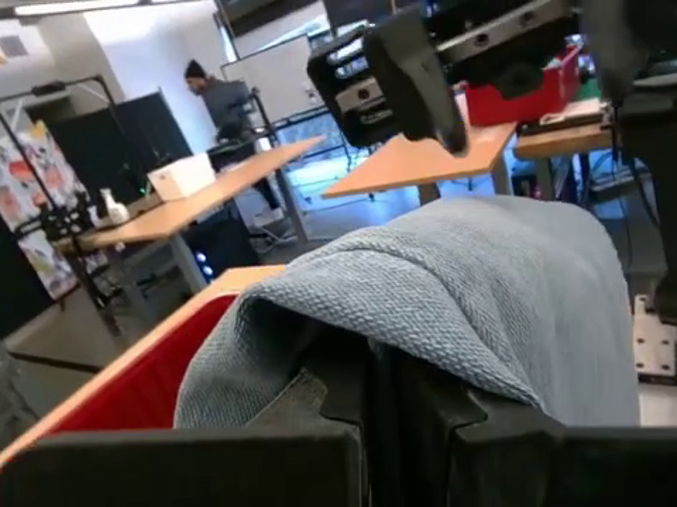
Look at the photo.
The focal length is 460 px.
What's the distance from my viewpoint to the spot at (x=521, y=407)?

Maybe 6.3 centimetres.

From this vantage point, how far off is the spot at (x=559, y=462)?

It's roughly 3.5 centimetres from the lens.

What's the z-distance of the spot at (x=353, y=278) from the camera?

Around 8.7 centimetres.

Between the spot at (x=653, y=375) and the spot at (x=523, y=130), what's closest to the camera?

The spot at (x=653, y=375) sits closer.

